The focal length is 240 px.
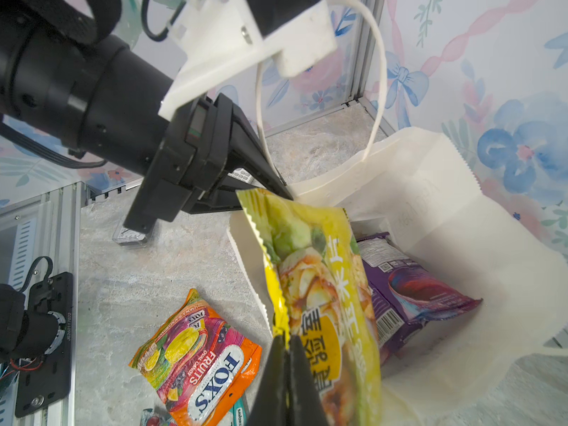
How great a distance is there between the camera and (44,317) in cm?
38.5

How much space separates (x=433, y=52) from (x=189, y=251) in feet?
1.861

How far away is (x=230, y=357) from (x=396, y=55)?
24.59 inches

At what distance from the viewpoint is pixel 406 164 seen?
0.760ft

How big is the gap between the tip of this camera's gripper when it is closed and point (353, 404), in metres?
0.047

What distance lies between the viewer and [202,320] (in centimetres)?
38.1

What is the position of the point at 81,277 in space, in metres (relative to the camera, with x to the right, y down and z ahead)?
(-0.385, 0.115, 0.461)

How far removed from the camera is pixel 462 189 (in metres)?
0.189

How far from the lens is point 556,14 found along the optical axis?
0.272m

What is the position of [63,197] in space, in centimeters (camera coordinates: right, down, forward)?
(-50.3, -3.4, 55.4)

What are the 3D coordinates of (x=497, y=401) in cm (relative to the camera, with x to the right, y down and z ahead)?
(29.6, 24.4, 32.4)

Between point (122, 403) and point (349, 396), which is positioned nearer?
point (349, 396)

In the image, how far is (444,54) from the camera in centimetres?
40.7

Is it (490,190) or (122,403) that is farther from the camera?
(490,190)

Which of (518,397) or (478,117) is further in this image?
(478,117)

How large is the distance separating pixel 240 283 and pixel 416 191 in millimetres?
317

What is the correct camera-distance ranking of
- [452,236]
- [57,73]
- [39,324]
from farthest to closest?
[39,324] > [452,236] > [57,73]

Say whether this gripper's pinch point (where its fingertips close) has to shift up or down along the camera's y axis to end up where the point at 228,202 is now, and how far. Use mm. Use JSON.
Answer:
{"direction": "up", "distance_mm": 58}

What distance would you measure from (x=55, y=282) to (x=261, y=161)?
52.4 cm

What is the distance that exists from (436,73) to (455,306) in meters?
0.404

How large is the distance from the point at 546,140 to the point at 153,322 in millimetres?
644

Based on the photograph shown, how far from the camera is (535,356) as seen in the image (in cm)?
34.3

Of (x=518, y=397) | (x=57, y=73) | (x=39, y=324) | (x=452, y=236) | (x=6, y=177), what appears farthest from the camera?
(x=6, y=177)

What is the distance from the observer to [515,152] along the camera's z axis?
0.355 m

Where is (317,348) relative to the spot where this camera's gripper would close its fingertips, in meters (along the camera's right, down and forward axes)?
(0.014, 0.004, 0.007)

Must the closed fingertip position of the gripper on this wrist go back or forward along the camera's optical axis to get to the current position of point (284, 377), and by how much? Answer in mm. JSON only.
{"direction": "back", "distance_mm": 24}

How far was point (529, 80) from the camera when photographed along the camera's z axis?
0.313 metres
